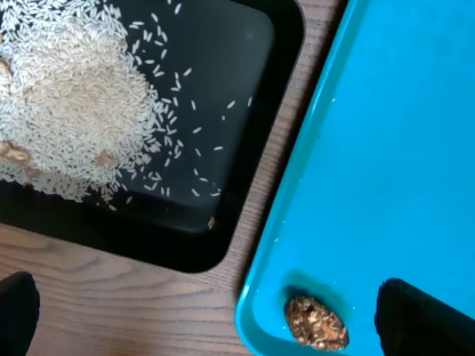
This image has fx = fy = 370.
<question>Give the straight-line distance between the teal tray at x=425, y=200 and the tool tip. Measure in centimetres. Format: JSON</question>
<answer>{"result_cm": 24.1}</answer>
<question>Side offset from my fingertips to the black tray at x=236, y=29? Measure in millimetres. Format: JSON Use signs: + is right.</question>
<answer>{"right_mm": 18}</answer>
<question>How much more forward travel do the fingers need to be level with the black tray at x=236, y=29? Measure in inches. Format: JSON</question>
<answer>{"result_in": 7.1}</answer>
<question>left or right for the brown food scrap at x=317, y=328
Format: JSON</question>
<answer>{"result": "right"}</answer>
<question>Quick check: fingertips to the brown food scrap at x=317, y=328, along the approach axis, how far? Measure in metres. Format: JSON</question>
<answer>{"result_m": 0.122}</answer>
